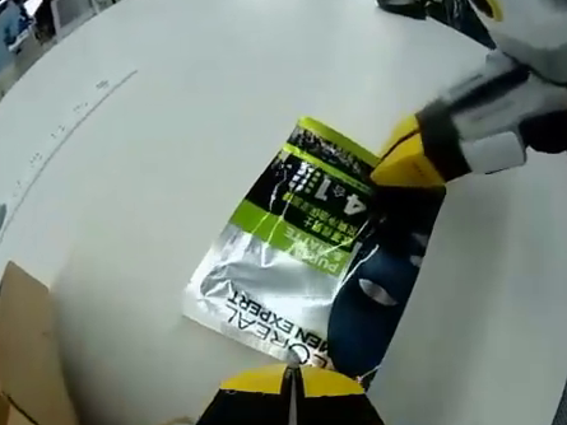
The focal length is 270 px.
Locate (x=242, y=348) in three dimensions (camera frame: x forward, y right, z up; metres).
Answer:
(0.133, -0.023, -0.074)

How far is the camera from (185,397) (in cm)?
11.9

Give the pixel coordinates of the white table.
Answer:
(167, 102)

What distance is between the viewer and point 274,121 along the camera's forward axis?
0.208 meters

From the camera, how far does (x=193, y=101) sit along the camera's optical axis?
0.737 feet

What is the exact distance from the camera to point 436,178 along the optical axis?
132mm

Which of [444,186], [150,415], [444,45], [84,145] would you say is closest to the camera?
[150,415]

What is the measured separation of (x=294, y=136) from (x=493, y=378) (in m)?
0.230

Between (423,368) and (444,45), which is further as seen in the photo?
(444,45)

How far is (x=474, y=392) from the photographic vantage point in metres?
0.111

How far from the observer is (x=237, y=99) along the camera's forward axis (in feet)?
0.729

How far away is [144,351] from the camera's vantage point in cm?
13.1

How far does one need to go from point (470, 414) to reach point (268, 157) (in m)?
0.231

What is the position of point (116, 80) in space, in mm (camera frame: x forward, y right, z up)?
(261, -209, 172)

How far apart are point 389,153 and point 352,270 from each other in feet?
0.255

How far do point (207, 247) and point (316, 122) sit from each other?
12.6 cm

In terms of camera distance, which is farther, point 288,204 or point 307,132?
point 307,132

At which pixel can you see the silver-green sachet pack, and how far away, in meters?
(289, 238), 0.159 meters

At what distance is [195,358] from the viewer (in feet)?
0.428
